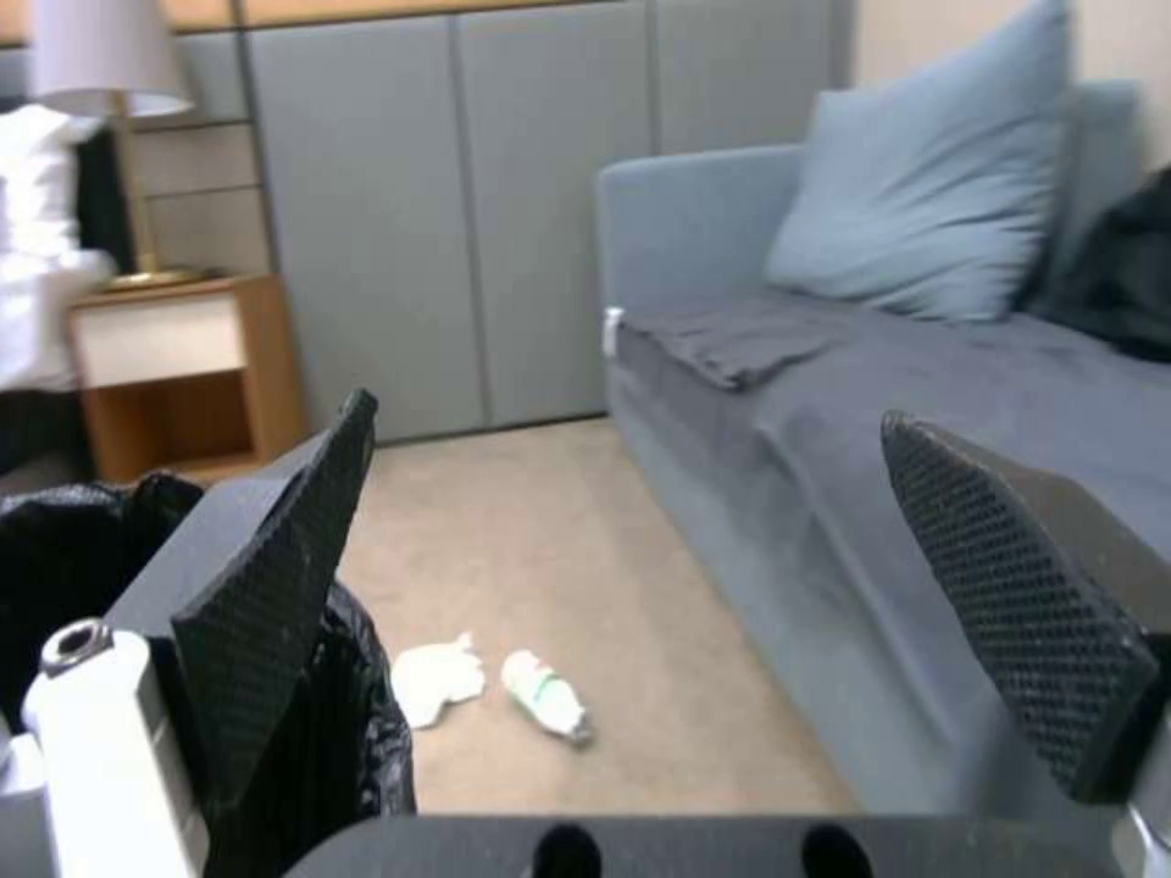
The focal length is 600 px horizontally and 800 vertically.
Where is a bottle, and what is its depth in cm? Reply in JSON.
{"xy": [531, 681], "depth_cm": 77.5}
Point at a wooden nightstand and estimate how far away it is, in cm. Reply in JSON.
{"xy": [189, 373], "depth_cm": 142.0}
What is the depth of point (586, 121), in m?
1.730
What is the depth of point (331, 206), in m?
1.671
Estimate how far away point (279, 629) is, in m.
0.088
